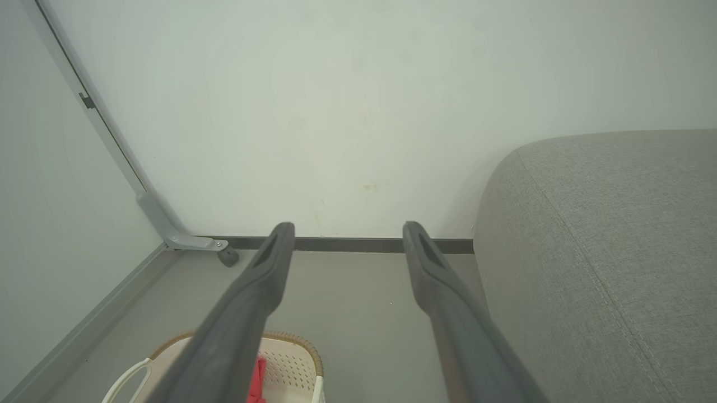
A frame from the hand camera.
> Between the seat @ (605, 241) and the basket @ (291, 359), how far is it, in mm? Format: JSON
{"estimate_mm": 449}
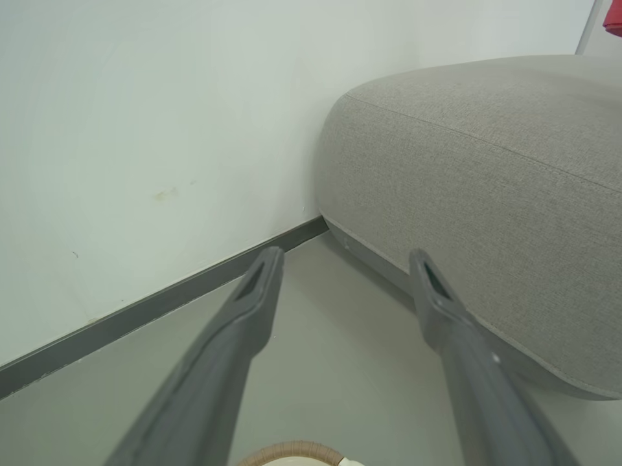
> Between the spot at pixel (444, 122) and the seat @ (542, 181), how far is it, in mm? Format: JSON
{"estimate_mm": 134}
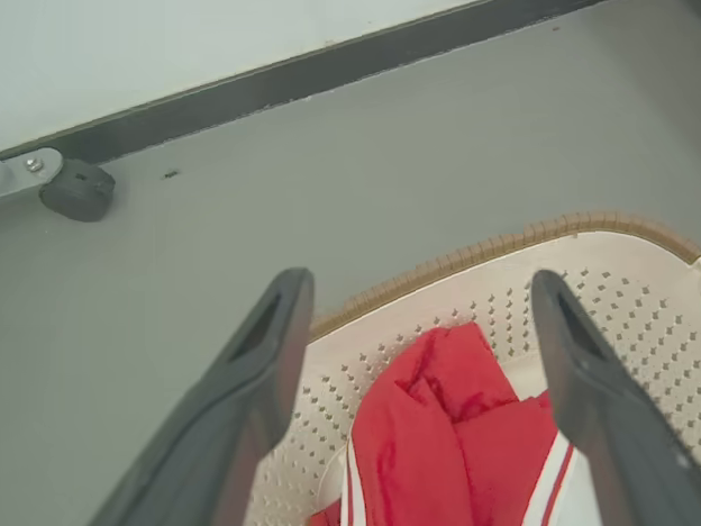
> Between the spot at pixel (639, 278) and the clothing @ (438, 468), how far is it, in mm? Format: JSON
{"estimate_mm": 163}
